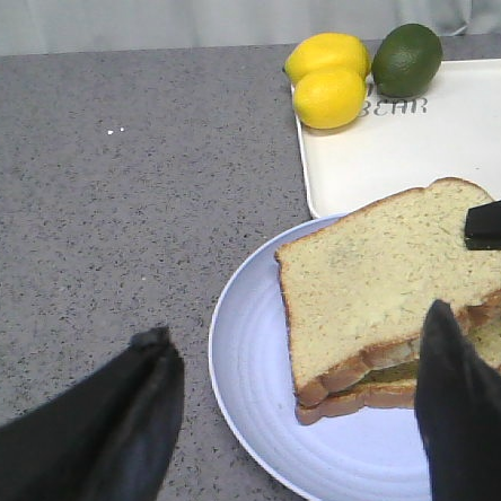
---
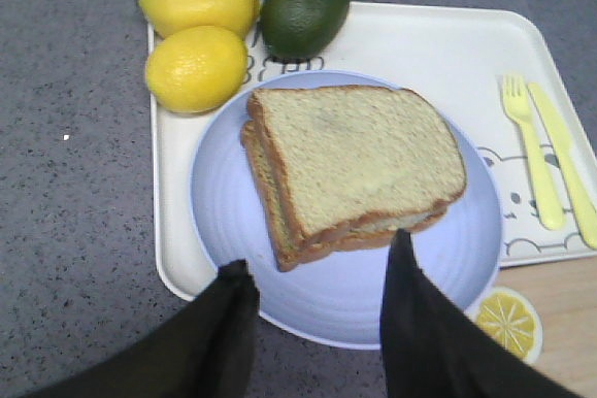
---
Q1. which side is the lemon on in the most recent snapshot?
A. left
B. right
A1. A.

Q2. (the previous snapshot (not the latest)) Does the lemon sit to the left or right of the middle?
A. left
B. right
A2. B.

